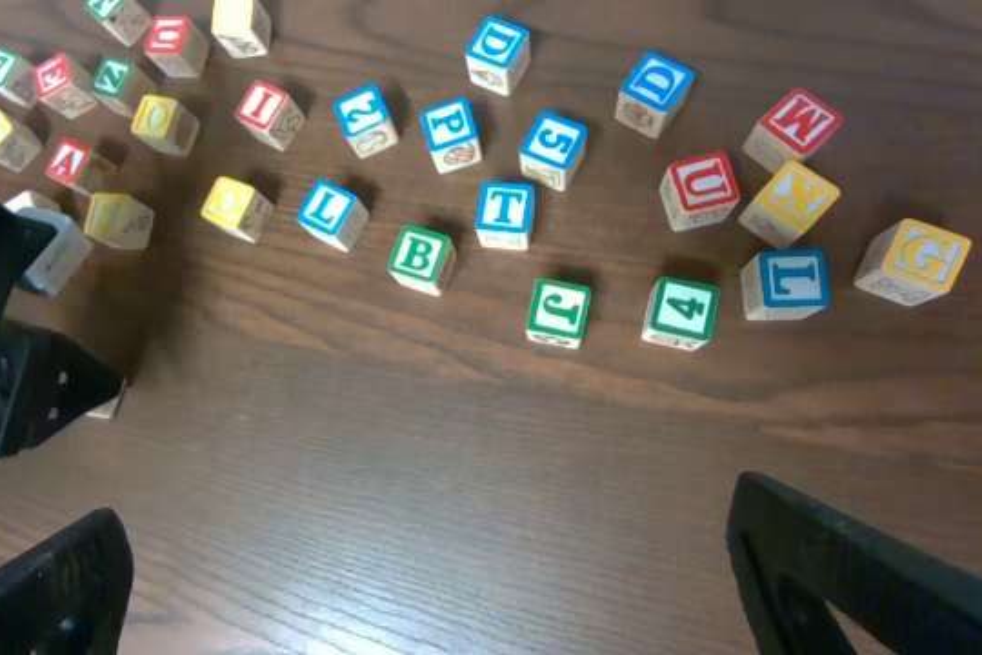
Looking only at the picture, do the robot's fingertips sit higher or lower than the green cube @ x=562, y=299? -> The robot's fingertips are lower in the picture.
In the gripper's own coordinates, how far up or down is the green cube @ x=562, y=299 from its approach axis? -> You'd move 49 mm down.
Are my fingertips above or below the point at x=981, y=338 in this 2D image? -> In the 2D image, the fingertips are below the point at x=981, y=338.
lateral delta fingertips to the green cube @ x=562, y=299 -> Around 82 mm to the right.
